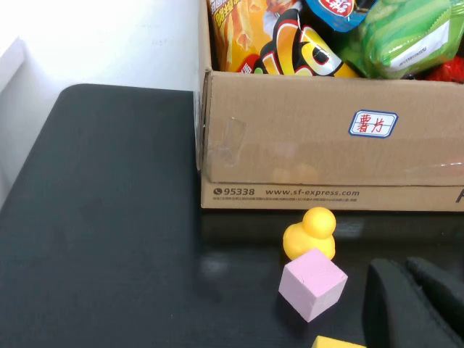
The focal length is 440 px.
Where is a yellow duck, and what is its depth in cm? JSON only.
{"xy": [308, 235], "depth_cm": 39.2}
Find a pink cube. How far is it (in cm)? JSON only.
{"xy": [313, 283], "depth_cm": 34.3}
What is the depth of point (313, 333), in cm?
35.0
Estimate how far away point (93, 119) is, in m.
0.55
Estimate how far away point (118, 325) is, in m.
0.34
